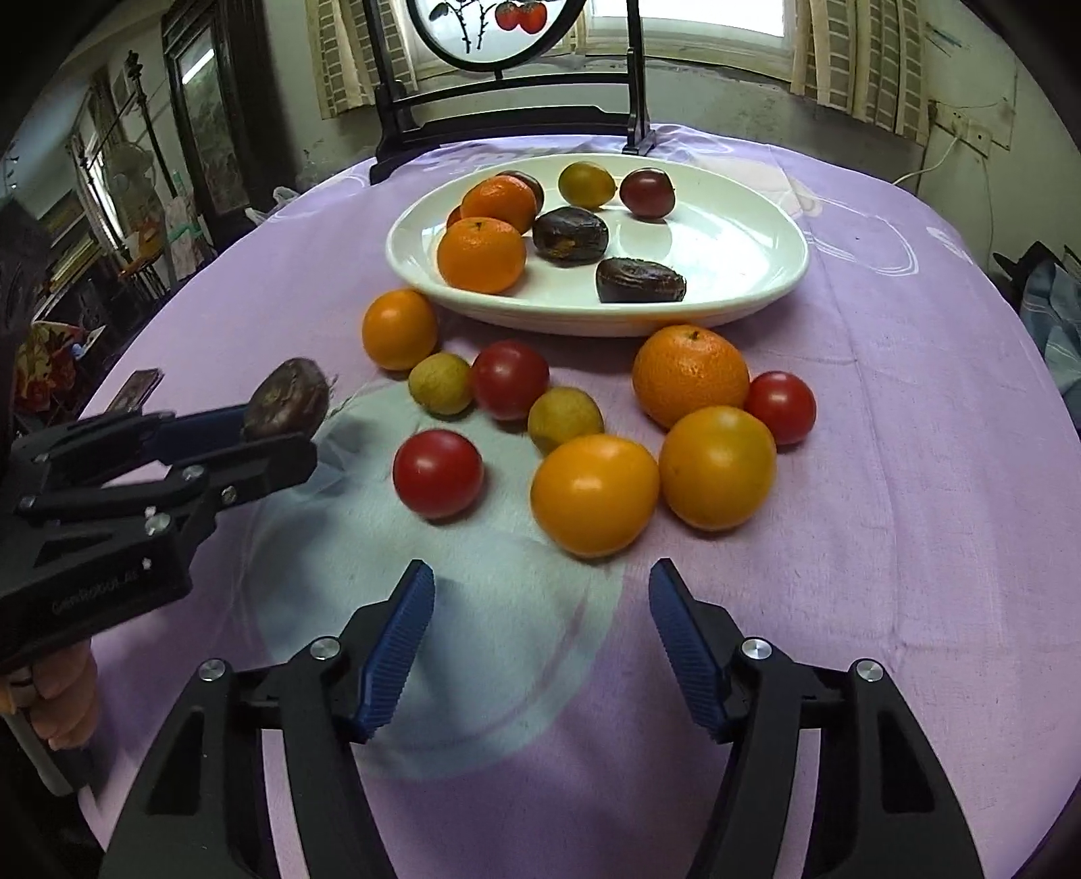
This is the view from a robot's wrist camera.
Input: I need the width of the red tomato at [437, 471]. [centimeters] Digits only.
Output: 3.0
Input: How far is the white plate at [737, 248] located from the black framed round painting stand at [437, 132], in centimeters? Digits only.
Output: 46.6
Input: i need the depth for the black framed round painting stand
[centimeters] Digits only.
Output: 43.1
